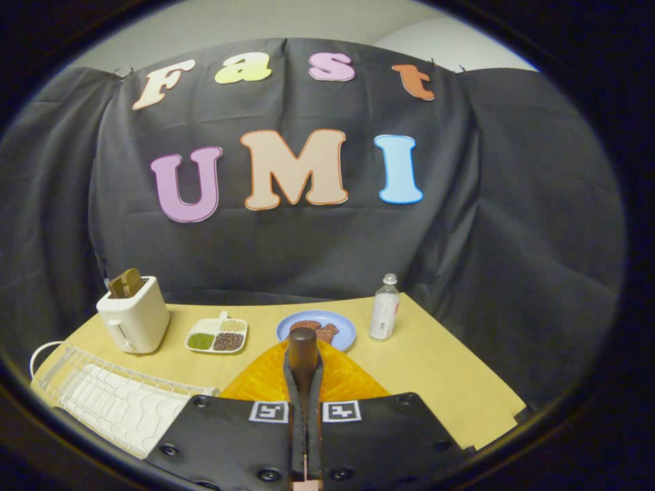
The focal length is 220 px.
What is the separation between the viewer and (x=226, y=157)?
26.30 inches

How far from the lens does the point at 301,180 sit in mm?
729

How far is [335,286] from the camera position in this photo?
31.95 inches

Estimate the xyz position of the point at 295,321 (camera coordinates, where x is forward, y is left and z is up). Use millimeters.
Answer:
(569, 83, -236)

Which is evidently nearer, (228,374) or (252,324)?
(228,374)

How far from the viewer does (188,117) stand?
1.946ft

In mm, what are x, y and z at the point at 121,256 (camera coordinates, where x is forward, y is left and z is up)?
(651, 871, -43)

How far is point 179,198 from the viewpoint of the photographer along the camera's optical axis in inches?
26.10

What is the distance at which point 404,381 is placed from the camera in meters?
0.351

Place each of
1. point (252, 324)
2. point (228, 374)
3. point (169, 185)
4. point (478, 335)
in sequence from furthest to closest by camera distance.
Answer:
point (478, 335) > point (169, 185) > point (252, 324) > point (228, 374)

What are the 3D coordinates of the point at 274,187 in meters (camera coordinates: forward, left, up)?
(0.724, 0.176, 0.227)

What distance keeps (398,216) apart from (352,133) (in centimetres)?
39.2

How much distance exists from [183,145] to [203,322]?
0.717m

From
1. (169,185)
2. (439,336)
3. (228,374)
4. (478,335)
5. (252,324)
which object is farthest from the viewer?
(478,335)

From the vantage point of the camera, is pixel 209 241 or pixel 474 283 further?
pixel 474 283

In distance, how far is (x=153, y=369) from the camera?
12.71 inches

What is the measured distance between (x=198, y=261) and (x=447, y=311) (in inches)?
44.93

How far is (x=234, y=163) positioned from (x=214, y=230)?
281mm

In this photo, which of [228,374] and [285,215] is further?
[285,215]

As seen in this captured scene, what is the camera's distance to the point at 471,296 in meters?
0.844

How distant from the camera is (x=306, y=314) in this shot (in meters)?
0.589

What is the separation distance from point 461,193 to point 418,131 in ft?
1.130

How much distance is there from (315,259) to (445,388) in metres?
0.623
